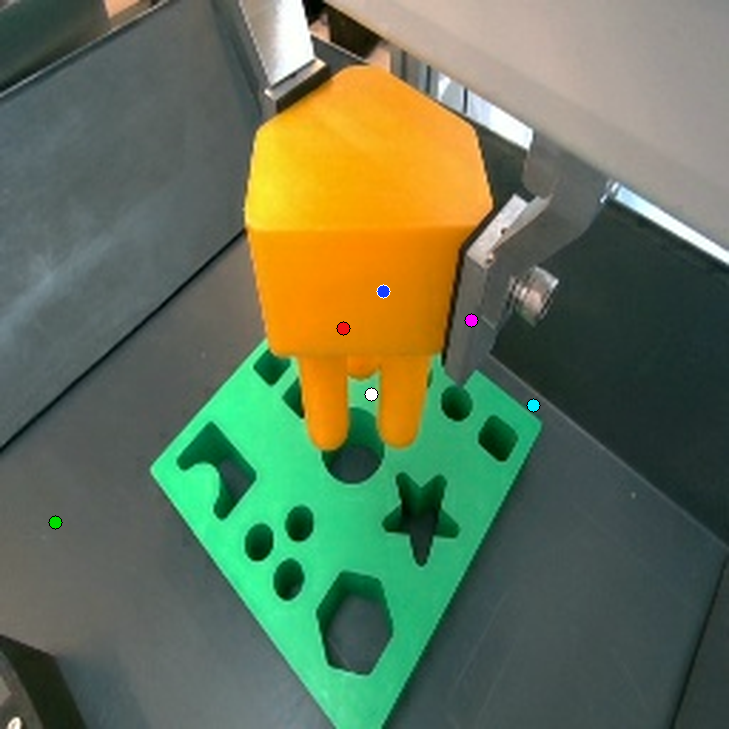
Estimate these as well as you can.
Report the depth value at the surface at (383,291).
Roughly 125mm
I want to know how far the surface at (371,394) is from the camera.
Roughly 379mm
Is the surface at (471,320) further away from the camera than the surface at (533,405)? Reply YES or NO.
NO
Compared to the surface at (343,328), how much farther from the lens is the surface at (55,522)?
Roughly 257mm
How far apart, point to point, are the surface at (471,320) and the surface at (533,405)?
Roughly 343mm
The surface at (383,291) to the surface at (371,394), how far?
Roughly 257mm
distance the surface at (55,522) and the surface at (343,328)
Roughly 386mm
